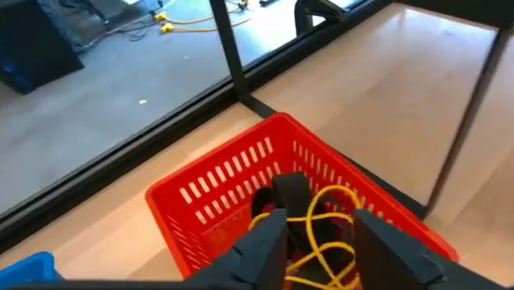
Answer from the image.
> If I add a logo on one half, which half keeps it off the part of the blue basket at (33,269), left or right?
right
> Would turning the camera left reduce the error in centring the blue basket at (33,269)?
yes
